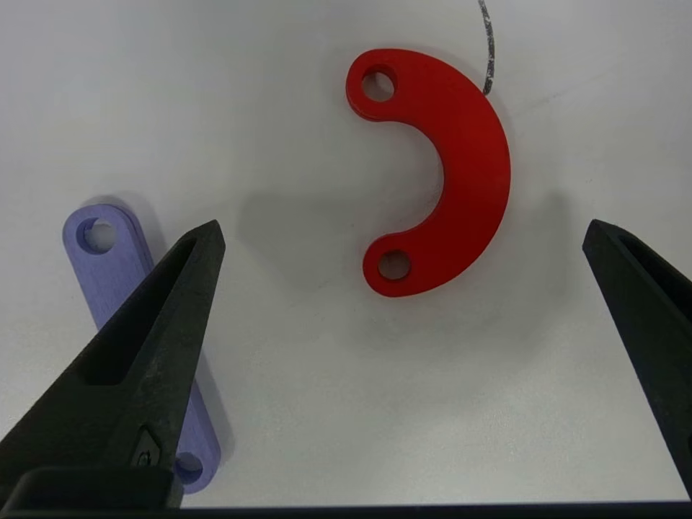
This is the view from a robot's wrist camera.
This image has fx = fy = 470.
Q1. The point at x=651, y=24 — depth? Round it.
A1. 5 inches

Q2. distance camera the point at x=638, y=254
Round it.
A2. 4 inches

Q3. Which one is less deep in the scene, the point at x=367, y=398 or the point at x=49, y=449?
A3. the point at x=49, y=449

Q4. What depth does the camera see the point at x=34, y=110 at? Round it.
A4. 5 inches

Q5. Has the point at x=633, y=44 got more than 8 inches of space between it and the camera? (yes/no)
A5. no

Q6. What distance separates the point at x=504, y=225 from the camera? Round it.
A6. 6 inches

